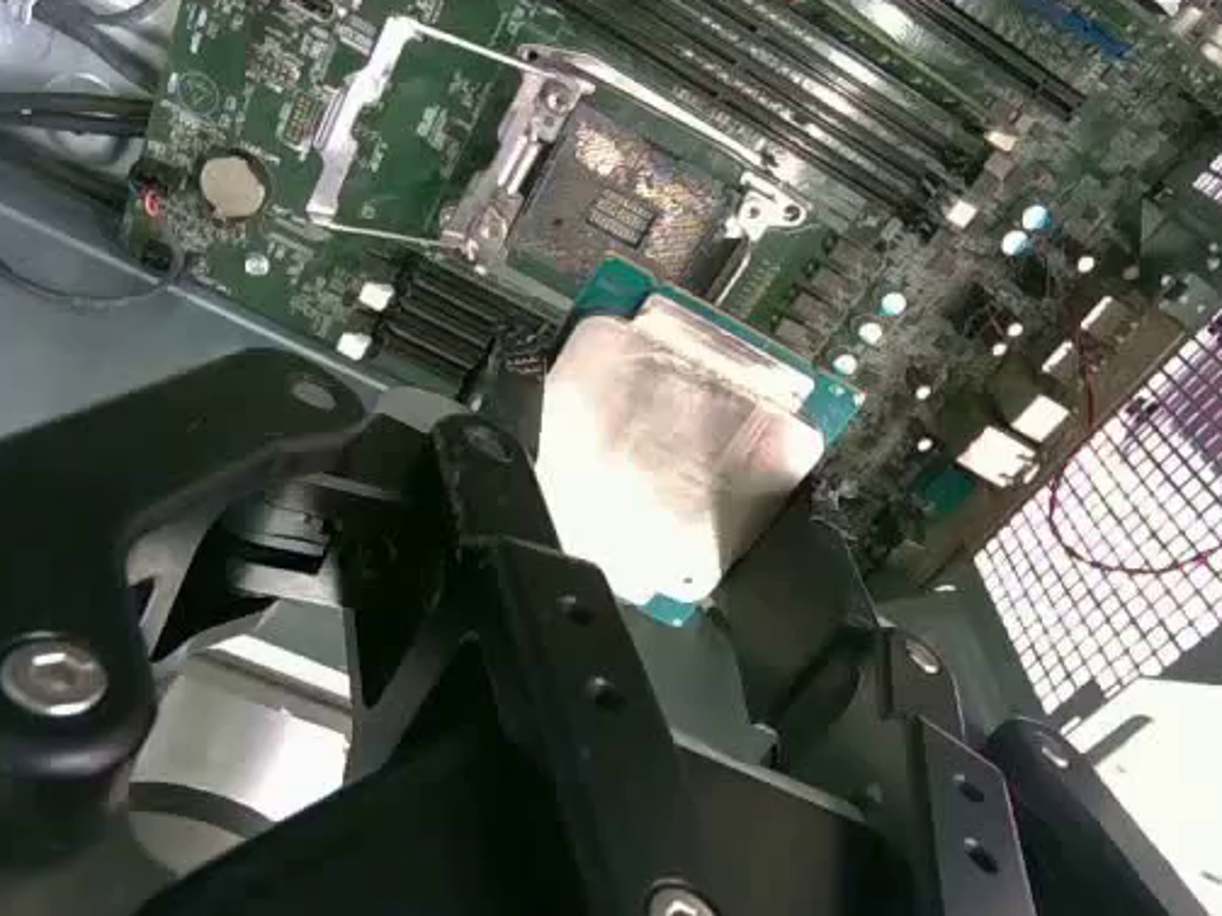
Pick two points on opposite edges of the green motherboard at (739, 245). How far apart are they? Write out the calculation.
Actual size: about 33.2 cm
Opposite edges: (132, 245), (1143, 245)
Apparent size = 1143 - 132 = 1011 px
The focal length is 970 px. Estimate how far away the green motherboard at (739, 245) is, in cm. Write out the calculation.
Distance from the camera = focal length * actual size / apparent size = 970 * 33.2 / 1011 = 31.9 cm
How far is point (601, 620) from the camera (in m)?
0.09
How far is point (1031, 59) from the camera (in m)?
0.28
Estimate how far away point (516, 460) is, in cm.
11.0
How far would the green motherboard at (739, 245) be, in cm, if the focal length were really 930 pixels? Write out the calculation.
Distance from the camera = focal length * actual size / apparent size = 930 * 33.2 / 1011 = 30.5 cm
